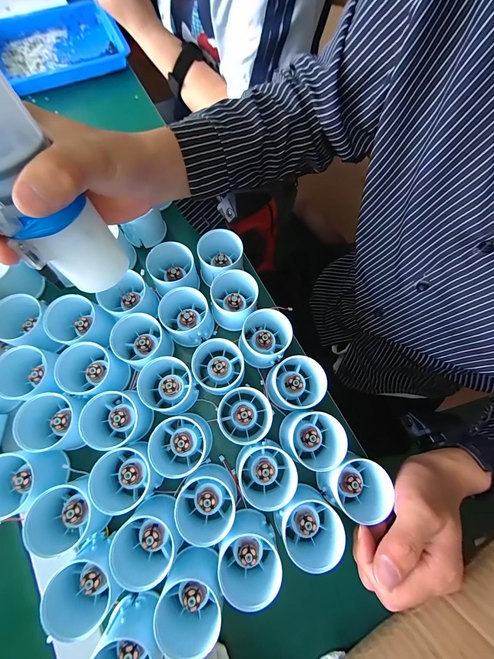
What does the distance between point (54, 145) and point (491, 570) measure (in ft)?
1.433

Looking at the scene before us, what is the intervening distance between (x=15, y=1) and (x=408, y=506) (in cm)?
94.2

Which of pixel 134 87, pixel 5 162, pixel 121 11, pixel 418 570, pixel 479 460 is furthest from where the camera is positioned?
pixel 134 87

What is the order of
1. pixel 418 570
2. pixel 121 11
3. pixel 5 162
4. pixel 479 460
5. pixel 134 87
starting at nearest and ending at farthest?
pixel 5 162, pixel 418 570, pixel 479 460, pixel 121 11, pixel 134 87

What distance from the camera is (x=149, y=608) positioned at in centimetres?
21.1

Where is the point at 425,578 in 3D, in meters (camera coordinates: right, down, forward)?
(0.128, 0.179, 0.185)

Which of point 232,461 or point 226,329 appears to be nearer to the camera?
point 232,461

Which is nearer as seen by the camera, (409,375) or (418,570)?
(418,570)

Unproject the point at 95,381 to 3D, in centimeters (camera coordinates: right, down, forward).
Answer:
(-16.1, 5.6, 27.1)

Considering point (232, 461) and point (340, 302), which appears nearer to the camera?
point (232, 461)

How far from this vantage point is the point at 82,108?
481 millimetres

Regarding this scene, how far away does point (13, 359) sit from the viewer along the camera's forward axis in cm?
25.7

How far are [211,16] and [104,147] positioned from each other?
373 millimetres

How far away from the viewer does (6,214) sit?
0.157 meters

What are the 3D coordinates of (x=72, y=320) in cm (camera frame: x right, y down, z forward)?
(-20.1, -1.0, 29.6)

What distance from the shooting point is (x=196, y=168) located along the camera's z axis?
0.946 feet

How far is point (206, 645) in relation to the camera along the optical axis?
19.1 centimetres

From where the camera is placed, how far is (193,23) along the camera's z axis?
405 mm

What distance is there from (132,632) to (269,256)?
1.026m

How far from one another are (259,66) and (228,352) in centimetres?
40.8

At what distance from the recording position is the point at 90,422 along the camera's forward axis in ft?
0.847

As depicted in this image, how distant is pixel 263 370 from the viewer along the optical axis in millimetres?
305

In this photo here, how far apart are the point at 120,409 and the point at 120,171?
210 mm
